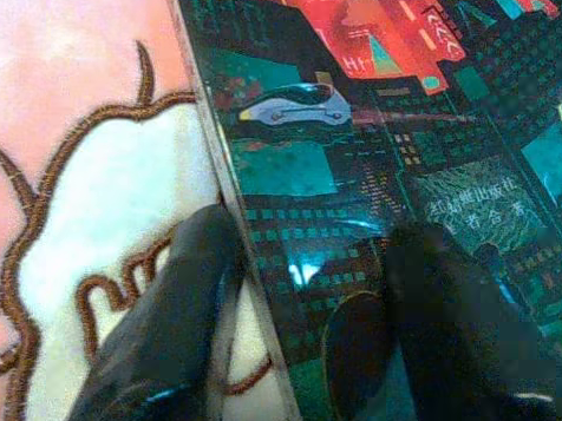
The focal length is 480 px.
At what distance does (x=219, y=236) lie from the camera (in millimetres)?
85

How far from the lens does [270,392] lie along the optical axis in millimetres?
97

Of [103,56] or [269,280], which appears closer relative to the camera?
[269,280]

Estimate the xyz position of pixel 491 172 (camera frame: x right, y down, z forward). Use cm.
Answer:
(5.1, -0.9, 11.7)

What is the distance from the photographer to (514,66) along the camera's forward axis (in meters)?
0.12

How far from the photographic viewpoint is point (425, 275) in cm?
8.0

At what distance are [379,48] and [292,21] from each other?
22 mm

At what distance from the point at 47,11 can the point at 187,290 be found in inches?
3.40

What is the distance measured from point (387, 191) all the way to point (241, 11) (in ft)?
0.18

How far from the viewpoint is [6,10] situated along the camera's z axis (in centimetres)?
11.3

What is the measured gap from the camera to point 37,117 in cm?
10.6

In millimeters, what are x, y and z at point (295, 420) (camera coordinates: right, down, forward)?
(3, 39, 91)

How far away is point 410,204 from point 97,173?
7.0 centimetres

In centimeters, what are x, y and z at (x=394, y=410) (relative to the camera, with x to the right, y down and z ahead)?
(2.1, 3.7, 9.1)

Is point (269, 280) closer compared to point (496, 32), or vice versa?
point (269, 280)

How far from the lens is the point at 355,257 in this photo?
9.7 centimetres

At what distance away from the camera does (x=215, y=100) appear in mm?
102

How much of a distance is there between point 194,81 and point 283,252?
45mm

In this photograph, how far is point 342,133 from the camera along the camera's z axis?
10.8cm
